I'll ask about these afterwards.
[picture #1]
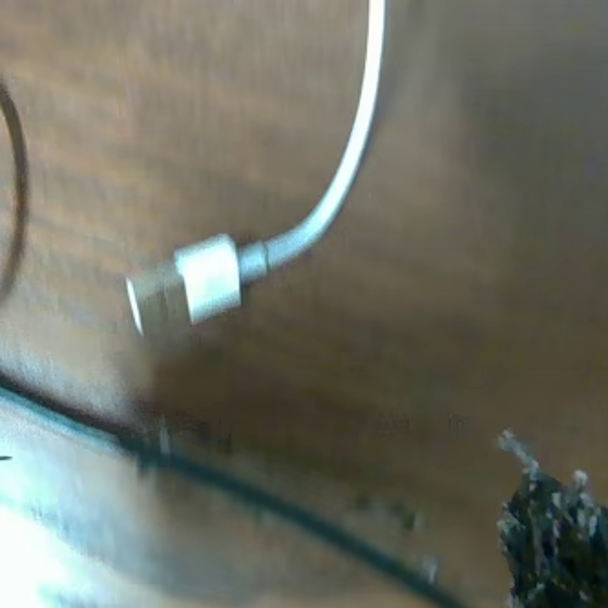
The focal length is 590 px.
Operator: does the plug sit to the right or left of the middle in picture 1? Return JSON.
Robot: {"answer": "left"}
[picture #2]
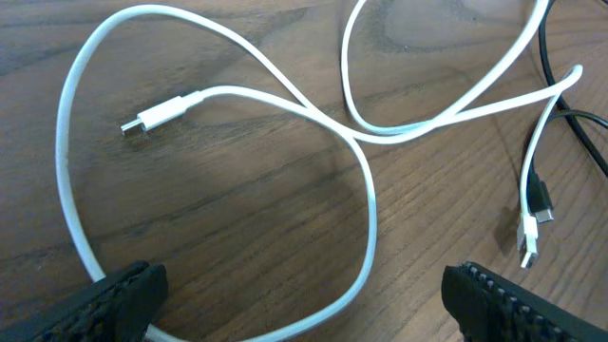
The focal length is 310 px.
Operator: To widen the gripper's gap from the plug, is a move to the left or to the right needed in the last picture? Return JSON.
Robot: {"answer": "left"}
